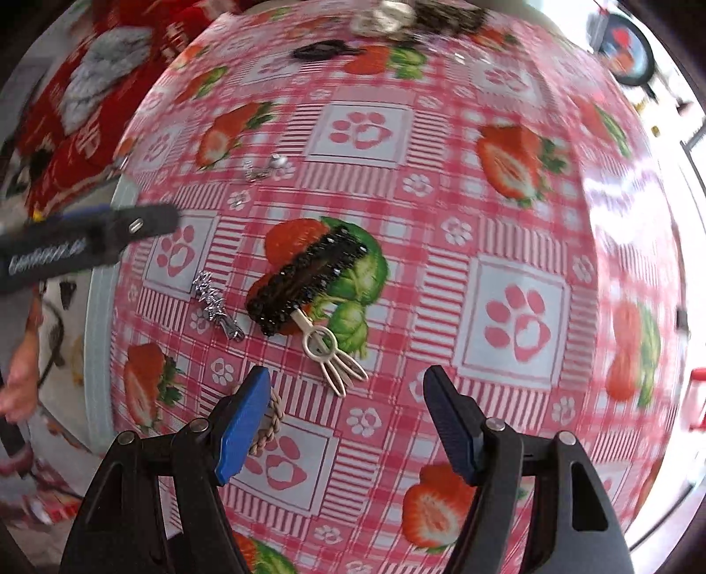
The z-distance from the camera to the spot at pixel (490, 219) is 15 cm.
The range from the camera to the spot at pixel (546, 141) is 15 cm.
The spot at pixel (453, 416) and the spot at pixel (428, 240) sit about 11 cm from each other.
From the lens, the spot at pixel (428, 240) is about 16 cm away.
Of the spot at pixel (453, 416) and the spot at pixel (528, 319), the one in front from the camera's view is the spot at pixel (453, 416).
